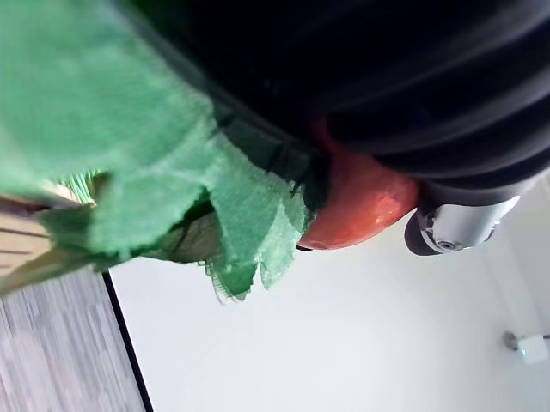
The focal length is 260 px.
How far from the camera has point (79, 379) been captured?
0.976 meters

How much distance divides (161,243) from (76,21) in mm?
45

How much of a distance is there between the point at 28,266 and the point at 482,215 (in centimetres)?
13.8

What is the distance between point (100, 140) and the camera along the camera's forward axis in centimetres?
4.5

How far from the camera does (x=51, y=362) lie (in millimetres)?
890

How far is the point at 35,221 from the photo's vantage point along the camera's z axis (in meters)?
0.054

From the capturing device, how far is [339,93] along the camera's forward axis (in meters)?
0.062

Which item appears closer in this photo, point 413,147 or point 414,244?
point 413,147

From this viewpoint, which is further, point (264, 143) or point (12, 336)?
point (12, 336)

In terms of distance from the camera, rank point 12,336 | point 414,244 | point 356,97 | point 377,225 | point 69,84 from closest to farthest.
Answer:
point 69,84
point 356,97
point 377,225
point 414,244
point 12,336

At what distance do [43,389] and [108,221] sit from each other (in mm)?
1201

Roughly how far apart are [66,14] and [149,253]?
4.8 centimetres

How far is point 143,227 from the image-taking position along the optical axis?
0.197ft

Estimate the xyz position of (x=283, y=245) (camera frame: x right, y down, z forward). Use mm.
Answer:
(0, 9, 79)

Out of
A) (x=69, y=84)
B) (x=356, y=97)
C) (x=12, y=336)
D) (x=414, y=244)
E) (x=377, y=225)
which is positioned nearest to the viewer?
(x=69, y=84)

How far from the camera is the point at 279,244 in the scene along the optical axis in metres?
0.078

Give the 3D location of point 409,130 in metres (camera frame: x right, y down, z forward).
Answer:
(0.031, -0.020, 0.063)

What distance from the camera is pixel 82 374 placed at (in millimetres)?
1001

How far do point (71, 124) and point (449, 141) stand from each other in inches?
3.12

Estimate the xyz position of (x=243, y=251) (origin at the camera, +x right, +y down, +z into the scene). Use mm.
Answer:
(-10, 10, 71)

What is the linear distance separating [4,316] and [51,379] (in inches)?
10.60

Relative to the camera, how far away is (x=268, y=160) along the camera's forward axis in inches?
2.60

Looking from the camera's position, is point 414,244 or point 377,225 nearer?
point 377,225
